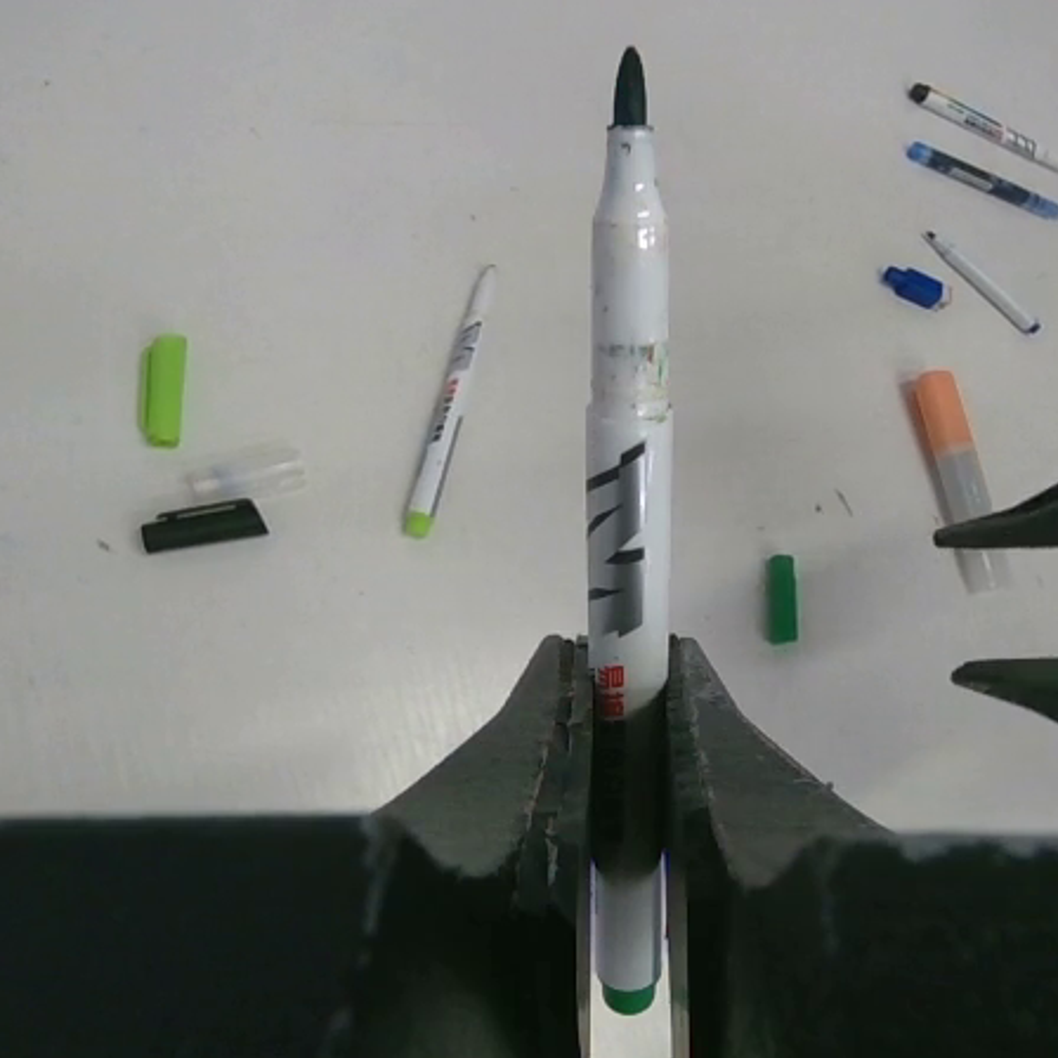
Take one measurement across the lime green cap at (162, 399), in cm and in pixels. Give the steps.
True span ≈ 4.2 cm
Edges: (160, 444), (165, 336)
Span in the image = sqrt((165 - 160)^2 + (444 - 336)^2) = 108 px
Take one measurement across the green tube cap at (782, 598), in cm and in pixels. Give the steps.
True span ≈ 4.0 cm
Edges: (782, 556), (782, 643)
Span in the image = 643 - 556 = 87 px
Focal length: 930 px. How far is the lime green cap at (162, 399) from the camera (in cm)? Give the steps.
Distance from the camera = focal length * true span / span in the image = 930 * 4.2 / 108 = 36.2 cm
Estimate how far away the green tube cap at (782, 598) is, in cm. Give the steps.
Distance from the camera = focal length * true span / span in the image = 930 * 4.0 / 87 = 42.8 cm
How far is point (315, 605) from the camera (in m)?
0.348
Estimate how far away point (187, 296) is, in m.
0.358
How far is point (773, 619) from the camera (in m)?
0.419
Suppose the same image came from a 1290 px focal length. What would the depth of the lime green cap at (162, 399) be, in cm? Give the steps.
Distance from the camera = focal length * true span / span in the image = 1290 * 4.2 / 108 = 50.2 cm
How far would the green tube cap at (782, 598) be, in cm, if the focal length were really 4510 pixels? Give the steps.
Distance from the camera = focal length * true span / span in the image = 4510 * 4.0 / 87 = 207.4 cm
